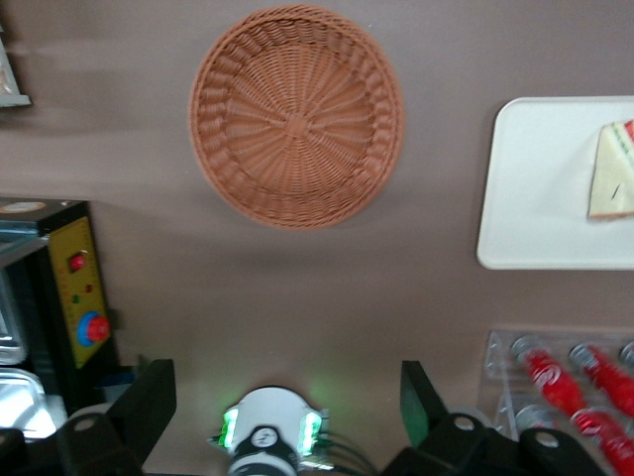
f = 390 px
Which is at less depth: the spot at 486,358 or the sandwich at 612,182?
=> sandwich at 612,182
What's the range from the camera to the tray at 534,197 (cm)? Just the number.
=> 60.1
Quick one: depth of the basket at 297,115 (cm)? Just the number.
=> 55.9
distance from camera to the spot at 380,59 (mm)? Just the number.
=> 484
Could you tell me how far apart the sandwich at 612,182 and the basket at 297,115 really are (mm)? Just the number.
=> 491
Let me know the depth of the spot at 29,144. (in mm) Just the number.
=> 603
